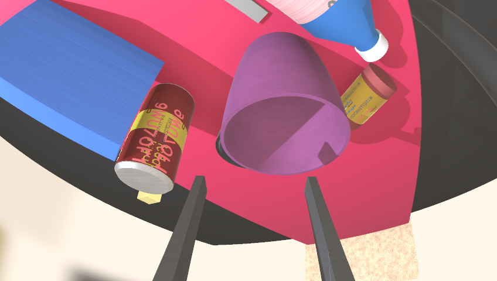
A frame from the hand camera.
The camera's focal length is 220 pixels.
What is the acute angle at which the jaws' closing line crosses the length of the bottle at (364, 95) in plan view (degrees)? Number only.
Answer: 68
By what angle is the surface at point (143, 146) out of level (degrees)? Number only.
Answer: 90
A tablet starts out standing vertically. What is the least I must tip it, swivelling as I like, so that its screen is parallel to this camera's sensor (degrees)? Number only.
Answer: 38
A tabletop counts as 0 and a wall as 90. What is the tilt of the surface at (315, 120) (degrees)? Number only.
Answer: 86
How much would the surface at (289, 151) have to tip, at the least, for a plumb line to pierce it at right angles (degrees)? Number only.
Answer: 89
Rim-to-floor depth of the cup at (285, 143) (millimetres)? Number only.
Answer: 104
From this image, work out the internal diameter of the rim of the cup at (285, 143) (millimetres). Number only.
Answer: 94
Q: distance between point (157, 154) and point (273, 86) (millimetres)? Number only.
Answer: 129
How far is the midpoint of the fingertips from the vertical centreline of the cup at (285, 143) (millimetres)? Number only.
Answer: 29
